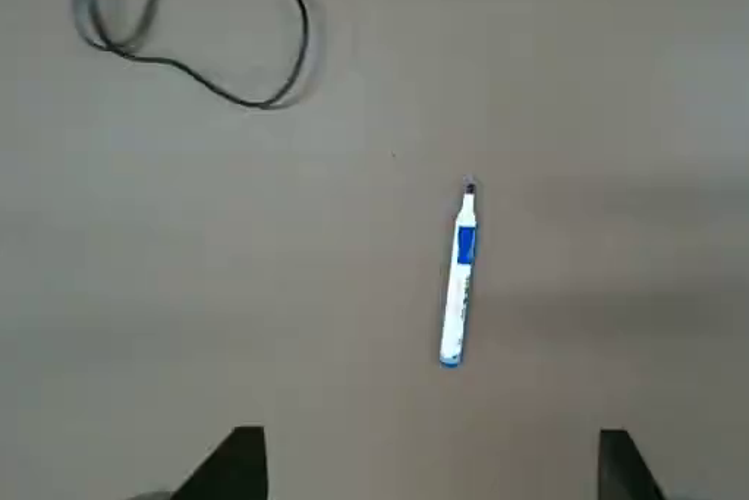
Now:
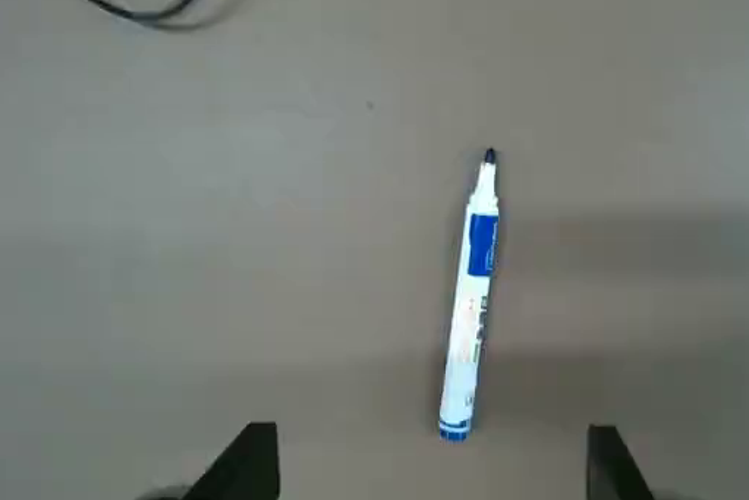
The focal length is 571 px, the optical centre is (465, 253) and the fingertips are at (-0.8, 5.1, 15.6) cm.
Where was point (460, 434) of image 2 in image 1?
[453, 364]
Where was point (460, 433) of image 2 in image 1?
[453, 363]
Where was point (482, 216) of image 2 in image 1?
[466, 227]
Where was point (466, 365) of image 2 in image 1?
[457, 319]
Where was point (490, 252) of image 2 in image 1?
[471, 250]
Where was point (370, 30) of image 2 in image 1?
[396, 106]
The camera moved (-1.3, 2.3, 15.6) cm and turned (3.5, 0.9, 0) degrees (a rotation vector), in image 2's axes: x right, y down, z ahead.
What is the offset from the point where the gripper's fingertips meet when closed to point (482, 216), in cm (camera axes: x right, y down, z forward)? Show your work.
Match in image 1: (466, 227)
Lens distortion: small
With the camera's turn undone = (466, 227) rotated by (-3.5, -0.9, 0) degrees = (457, 262)
Disparity in y = 262 - 216 = 46 px
Pixels from centre = 262 - 253 = 9 px
Depth = (focal length * move down - pixels from centre * move ahead) / disparity = (571 * 2.3 - 9 * 15.6) / 46 = (1313.3 - 140.4) / 46 = 1172.9 / 46 = 25.5 cm
Right of the camera = (x - centre x) * depth / focal length = (482 - 465) * 25.5 / 571 = 0.8 cm
Down from the camera = (y - centre y) * depth / focal length = (216 - 253) * 25.5 / 571 = -1.7 cm
Offset = (right, down, depth) - fingertips = (0.8, -1.7, 25.5) - (-0.8, 5.1, 15.6) = (1.6, -6.8, 9.9) cm
Between the fingers? no
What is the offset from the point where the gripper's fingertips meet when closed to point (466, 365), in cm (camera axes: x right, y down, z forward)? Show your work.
Match in image 1: (457, 319)
Lens distortion: small
With the camera's turn undone = (457, 319) rotated by (-3.5, -0.9, 0) degrees = (448, 355)
Disparity in x = 448 - 466 = -18 px
Pixels from centre = 448 - 465 = -17 px
Depth = (focal length * move right - pixels from centre * move ahead) / disparity = (571 * (-1.3) - (-17) * 15.6) / (-18) = (-742.3 - (-265.2)) / (-18) = -477.1 / (-18) = 26.5 cm
Right of the camera = (x - centre x) * depth / focal length = (466 - 465) * 26.5 / 571 = 0.0 cm
Down from the camera = (y - centre y) * depth / focal length = (365 - 253) * 26.5 / 571 = 5.2 cm
Offset = (right, down, depth) - fingertips = (0.0, 5.2, 26.5) - (-0.8, 5.1, 15.6) = (0.8, 0.1, 10.9) cm
Between the fingers? no
